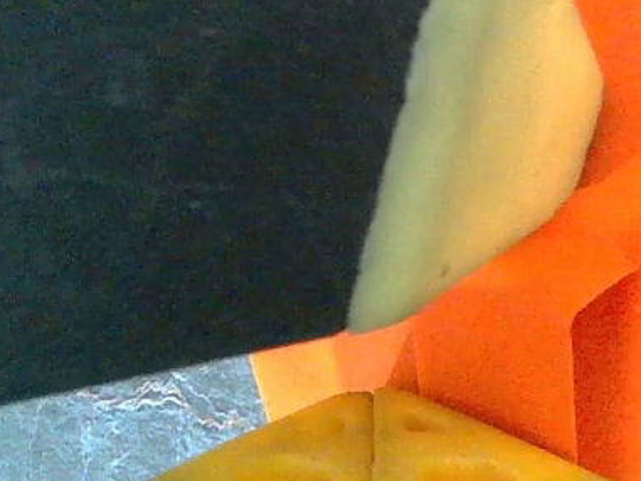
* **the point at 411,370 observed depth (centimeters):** 9.0
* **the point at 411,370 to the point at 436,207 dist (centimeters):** 4.7
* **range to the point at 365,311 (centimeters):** 4.9
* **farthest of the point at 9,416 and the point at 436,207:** point at 9,416
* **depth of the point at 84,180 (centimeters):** 4.1
